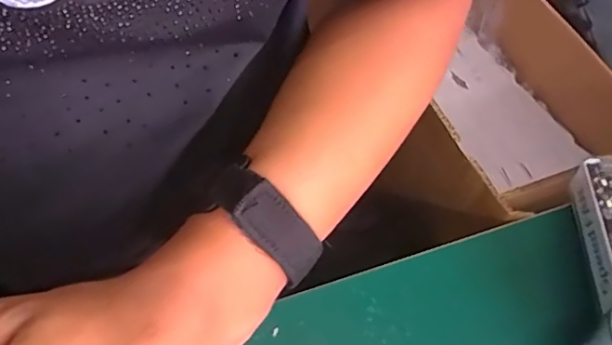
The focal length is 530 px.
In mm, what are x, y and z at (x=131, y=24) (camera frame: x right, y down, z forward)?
(-68, -58, 210)

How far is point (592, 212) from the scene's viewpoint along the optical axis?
0.328m

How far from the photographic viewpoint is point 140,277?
8.37 inches

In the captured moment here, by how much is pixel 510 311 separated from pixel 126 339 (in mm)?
236

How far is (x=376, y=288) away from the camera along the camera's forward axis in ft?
1.073

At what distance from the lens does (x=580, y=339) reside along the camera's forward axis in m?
0.313

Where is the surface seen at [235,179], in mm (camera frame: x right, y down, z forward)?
(-32, 3, 240)

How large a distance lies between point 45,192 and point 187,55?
11.2cm

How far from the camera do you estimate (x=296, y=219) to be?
23.6 cm

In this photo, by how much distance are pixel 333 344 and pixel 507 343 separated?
4.08 inches

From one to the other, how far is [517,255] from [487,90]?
0.500m

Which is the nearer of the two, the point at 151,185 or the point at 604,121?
the point at 151,185

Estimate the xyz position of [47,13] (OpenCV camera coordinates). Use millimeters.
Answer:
(-91, -56, 189)

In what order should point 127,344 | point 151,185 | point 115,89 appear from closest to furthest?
point 127,344 < point 115,89 < point 151,185

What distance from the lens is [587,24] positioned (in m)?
0.771

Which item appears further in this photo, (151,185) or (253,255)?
(151,185)

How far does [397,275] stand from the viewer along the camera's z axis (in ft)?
1.100

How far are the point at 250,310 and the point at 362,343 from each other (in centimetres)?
9.6

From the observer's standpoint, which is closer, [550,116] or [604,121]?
[604,121]

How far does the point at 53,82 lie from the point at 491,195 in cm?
27.6

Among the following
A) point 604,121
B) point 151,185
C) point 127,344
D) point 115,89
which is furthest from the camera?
point 604,121

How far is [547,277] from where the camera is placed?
0.339 metres

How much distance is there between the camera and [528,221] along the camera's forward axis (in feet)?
1.179
